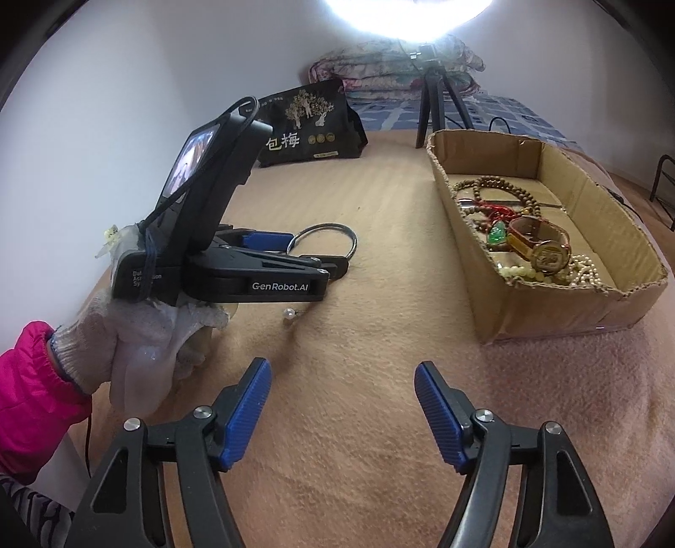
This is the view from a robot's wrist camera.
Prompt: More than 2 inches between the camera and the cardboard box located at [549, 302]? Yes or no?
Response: Yes.

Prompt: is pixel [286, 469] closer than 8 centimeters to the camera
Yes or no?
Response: No.

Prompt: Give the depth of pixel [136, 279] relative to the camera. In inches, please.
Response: 3.8 inches.

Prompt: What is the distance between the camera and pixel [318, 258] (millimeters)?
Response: 193 millimeters.

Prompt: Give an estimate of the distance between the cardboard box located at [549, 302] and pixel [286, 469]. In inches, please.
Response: 6.6 inches.

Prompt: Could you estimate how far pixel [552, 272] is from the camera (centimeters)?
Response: 15.0 centimeters.

